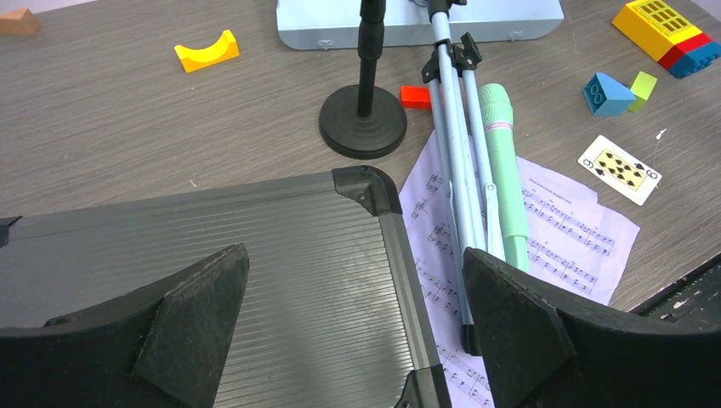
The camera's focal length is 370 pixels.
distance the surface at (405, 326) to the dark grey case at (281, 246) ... 4.1 in
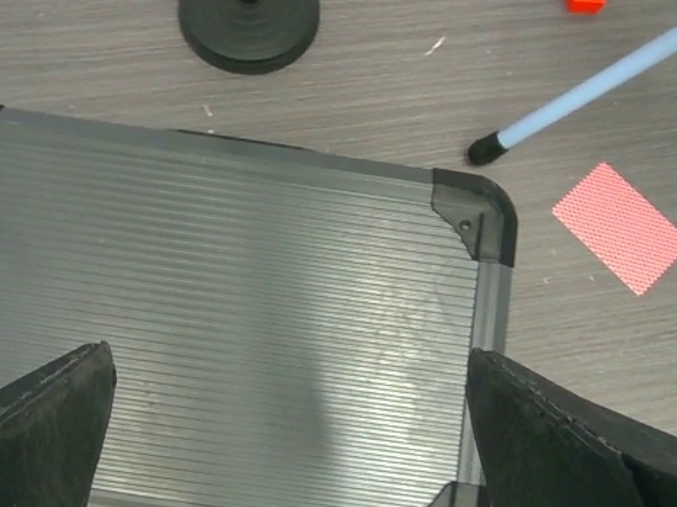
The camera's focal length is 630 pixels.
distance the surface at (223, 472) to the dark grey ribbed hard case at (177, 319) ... 3.1 in
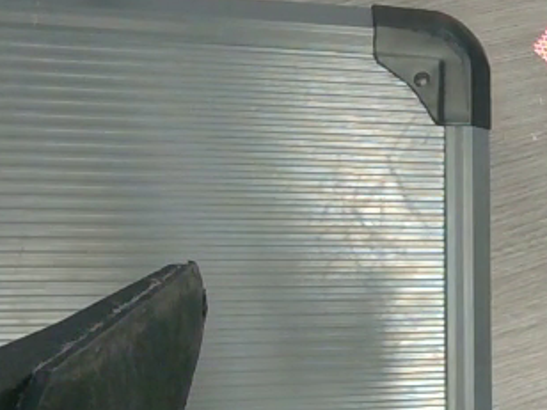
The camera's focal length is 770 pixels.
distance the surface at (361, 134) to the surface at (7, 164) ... 4.8 in
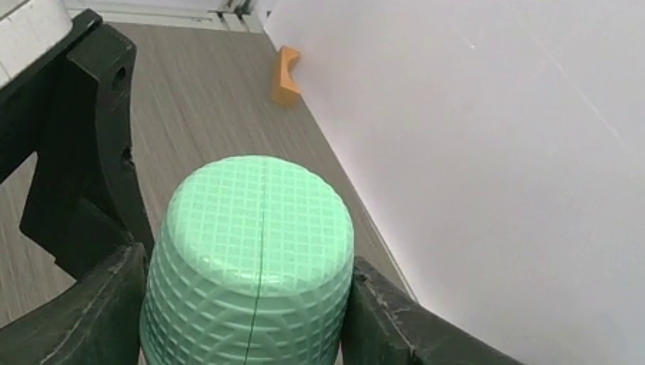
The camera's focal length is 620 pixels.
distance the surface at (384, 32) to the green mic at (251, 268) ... 22.4 in
